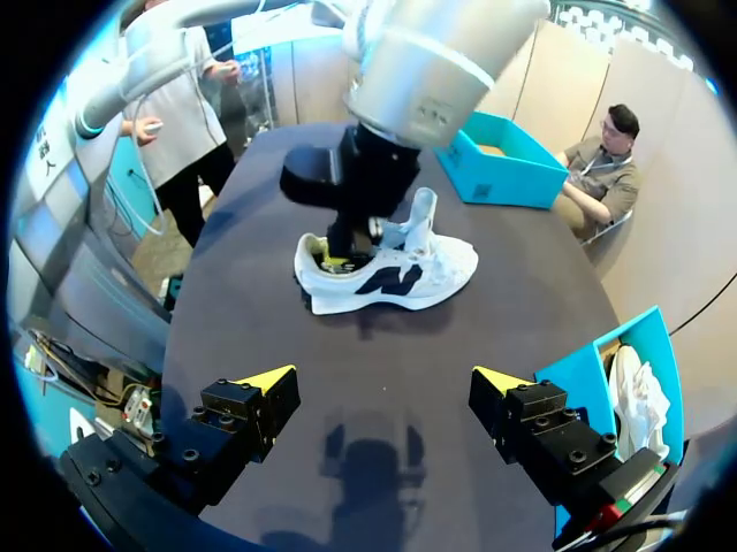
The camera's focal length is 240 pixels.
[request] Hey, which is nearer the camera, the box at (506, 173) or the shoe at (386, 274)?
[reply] Pretty sure it's the shoe.
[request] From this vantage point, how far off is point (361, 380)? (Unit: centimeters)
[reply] Around 31.8 cm.
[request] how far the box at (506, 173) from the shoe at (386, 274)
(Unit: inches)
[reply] roughly 15.5 in
